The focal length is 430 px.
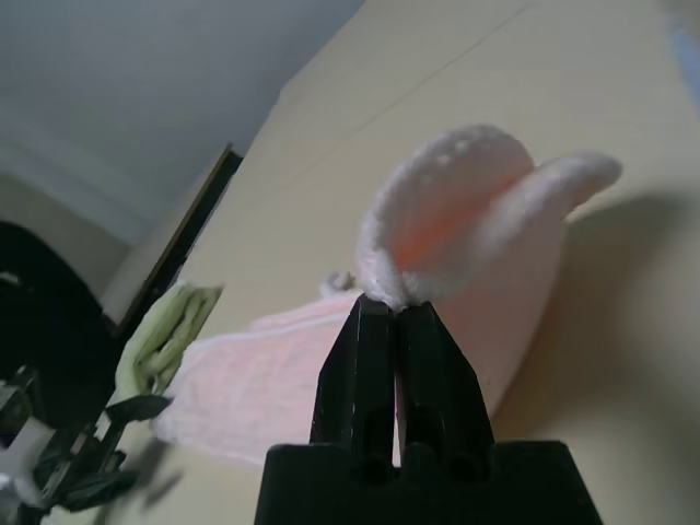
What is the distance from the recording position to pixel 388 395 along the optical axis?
0.273 ft

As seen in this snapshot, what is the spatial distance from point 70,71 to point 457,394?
2038 mm

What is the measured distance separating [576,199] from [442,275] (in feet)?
0.203

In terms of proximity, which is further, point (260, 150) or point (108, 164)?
point (108, 164)

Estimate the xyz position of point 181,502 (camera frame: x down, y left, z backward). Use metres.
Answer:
(0.200, 0.137, -0.359)

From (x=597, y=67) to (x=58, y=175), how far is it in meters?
2.483

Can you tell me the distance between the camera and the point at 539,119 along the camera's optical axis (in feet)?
0.934

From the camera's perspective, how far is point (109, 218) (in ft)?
7.642

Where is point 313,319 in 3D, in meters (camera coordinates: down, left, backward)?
(0.044, 0.024, -0.338)

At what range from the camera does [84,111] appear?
1791 mm

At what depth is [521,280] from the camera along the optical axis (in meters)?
0.152

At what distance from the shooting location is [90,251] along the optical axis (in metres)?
2.370

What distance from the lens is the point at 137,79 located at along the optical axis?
159.3 centimetres

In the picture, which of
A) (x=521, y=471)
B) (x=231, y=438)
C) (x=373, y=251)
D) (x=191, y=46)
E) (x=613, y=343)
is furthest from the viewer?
(x=191, y=46)

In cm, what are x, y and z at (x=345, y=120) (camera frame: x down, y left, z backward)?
(-20.9, -0.1, -63.7)

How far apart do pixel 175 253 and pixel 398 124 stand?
1.116 meters

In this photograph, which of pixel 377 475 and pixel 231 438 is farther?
pixel 231 438

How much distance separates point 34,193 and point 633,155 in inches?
107.84

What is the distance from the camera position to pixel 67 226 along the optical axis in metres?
2.331

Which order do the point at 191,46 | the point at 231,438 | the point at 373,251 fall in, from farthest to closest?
1. the point at 191,46
2. the point at 231,438
3. the point at 373,251

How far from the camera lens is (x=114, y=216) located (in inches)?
91.97

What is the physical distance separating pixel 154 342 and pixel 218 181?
3.628 feet

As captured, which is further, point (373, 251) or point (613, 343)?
point (613, 343)
